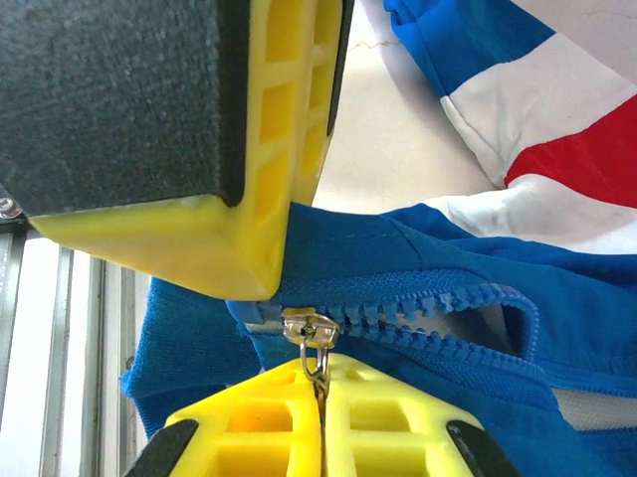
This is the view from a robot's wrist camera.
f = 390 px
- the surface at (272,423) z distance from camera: 7 cm
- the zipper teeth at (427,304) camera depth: 9 cm
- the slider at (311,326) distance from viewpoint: 9 cm
